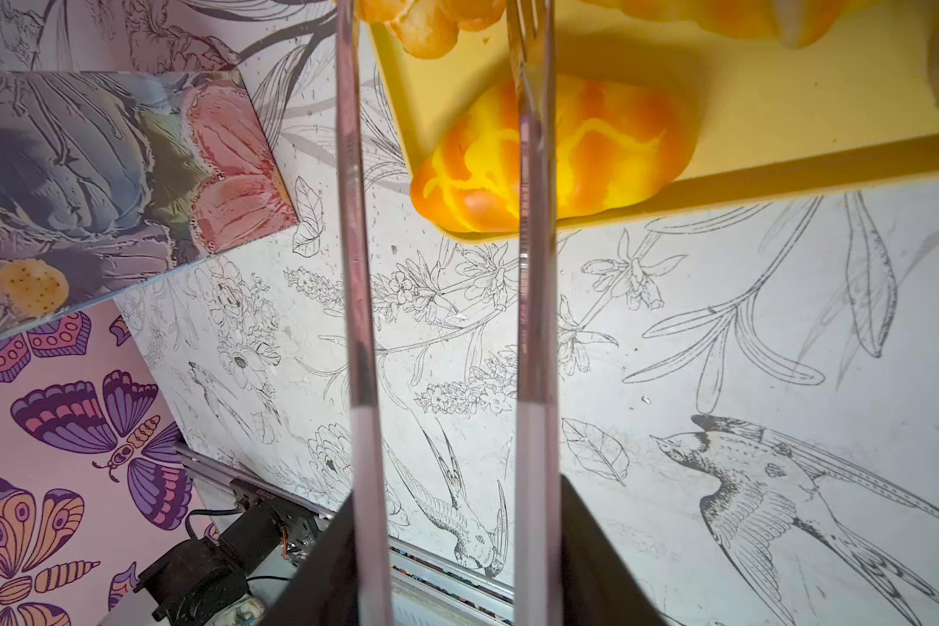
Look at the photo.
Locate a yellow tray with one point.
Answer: (765, 107)
